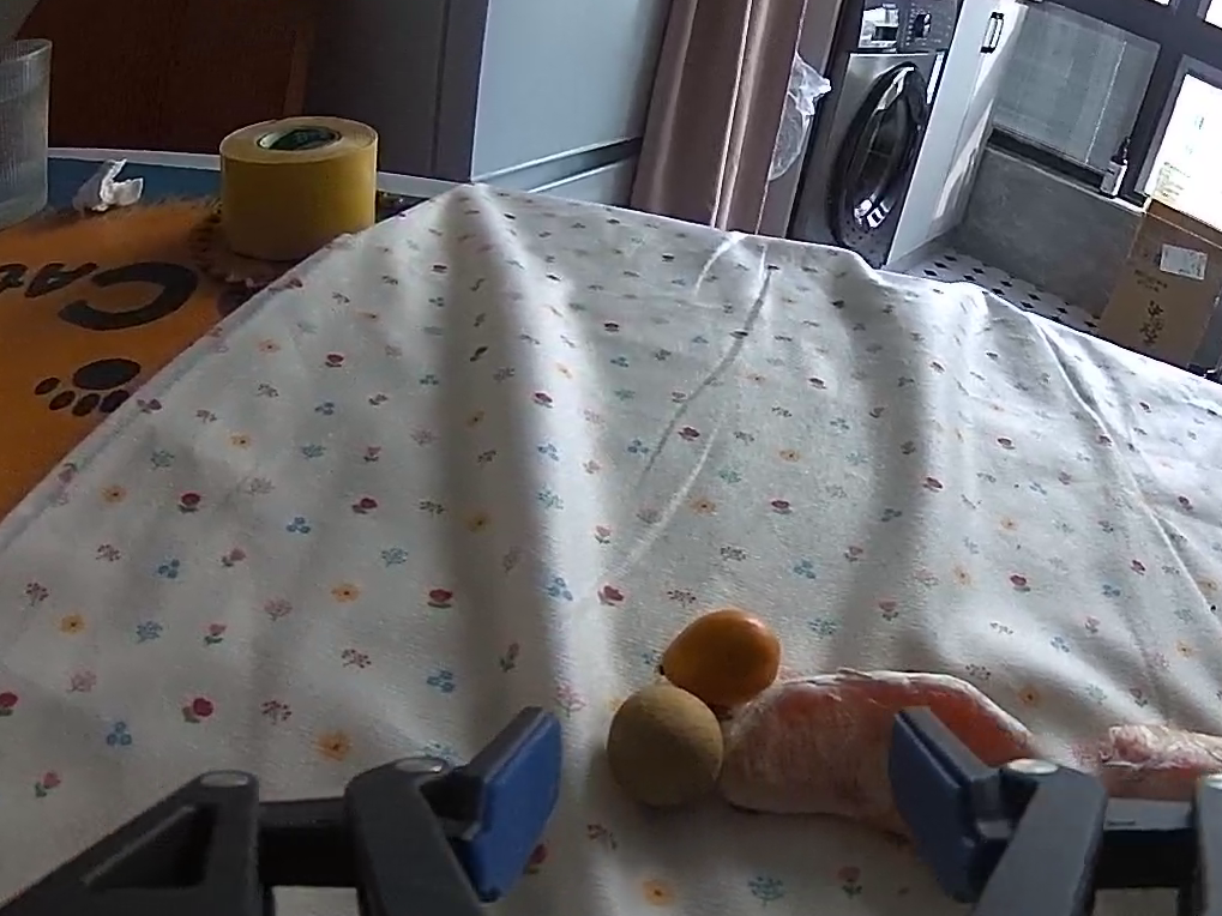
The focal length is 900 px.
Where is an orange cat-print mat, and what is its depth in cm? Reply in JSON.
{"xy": [20, 313], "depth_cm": 30.1}
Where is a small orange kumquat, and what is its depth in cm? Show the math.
Location: (724, 657)
Edges: (688, 624), (758, 693)
Apparent size = √((758 - 688)² + (693 - 624)²) = 98 px
Actual size ≈ 2.5 cm
Depth = focal length × actual size / apparent size = 900 × 2.5 / 98 = 23.0 cm
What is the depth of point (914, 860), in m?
0.200
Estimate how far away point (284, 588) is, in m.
0.222
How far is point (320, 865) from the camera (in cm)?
8.5
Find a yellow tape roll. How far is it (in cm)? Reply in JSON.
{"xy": [296, 188], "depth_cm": 35.6}
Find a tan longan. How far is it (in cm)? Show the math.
Location: (664, 745)
Edges: (611, 723), (720, 774)
Apparent size = √((720 - 611)² + (774 - 723)²) = 120 px
Actual size ≈ 2.7 cm
Depth = focal length × actual size / apparent size = 900 × 2.7 / 120 = 20.2 cm
